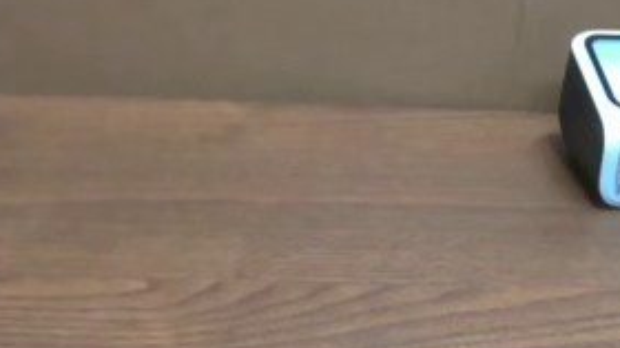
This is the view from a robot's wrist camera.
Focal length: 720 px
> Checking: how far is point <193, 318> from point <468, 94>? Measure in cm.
They're about 35 centimetres apart.
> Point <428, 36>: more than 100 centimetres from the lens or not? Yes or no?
No
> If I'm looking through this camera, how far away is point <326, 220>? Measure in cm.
Maybe 46 centimetres.
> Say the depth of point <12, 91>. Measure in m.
About 0.64 metres.
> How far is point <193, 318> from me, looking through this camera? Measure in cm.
Somewhere near 37 centimetres.
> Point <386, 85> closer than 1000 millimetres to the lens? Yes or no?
Yes
